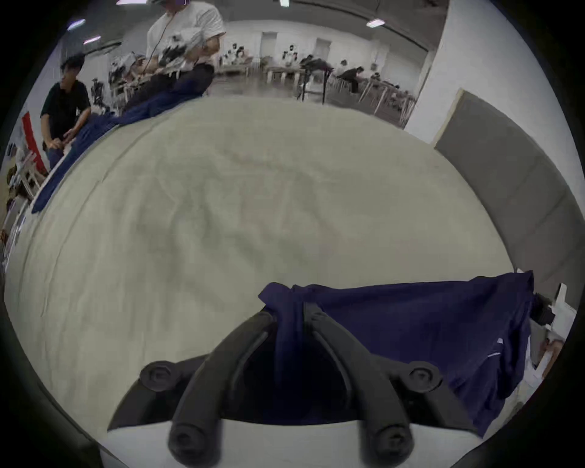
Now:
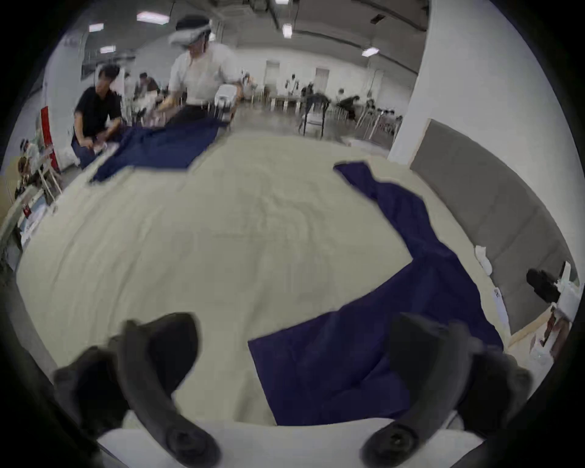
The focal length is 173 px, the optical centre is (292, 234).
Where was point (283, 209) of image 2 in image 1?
[216, 263]
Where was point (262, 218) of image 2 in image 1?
[163, 296]
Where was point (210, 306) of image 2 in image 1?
out of view
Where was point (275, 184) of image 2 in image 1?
[219, 181]
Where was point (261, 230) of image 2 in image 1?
[158, 334]
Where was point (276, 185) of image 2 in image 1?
[219, 184]
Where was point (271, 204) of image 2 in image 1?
[190, 246]
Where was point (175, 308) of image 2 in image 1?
out of view
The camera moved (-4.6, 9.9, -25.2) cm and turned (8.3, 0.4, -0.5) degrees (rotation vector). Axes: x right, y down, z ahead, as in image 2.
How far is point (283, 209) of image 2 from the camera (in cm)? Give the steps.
Same point in image 1: (216, 263)
Lens distortion: small
Corrected for the turn = (216, 263) rotated by (-8.3, -0.4, 0.5) degrees = (211, 289)
Disparity in y = 289 - 209 = 80 px
Pixels from centre = 289 - 234 = 55 px
Depth = (focal length * move down - pixels from centre * move ahead) / disparity = (173 * 9.9 - 55 * (-25.2)) / 80 = (1712.7 - (-1386)) / 80 = 3098.7 / 80 = 38.7 cm
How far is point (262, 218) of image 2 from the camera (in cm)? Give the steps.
Same point in image 1: (163, 296)
Lens distortion: too large to triangulate
Estimated depth ~ 35.3 cm
